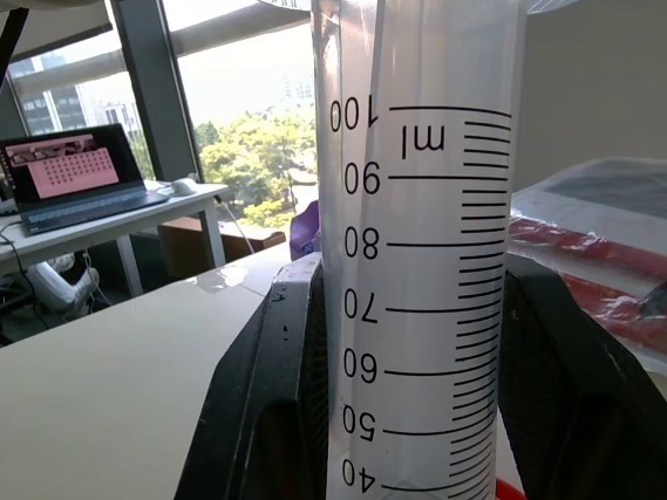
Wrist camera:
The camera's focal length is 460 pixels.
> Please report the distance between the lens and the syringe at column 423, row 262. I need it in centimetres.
6.8 cm.
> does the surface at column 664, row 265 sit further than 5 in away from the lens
Yes.
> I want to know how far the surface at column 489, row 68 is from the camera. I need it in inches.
2.6 in.
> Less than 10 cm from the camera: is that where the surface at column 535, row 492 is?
Yes.
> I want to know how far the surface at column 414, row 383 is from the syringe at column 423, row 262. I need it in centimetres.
2.0 cm.
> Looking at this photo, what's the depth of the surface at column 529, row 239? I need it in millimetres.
366 mm.
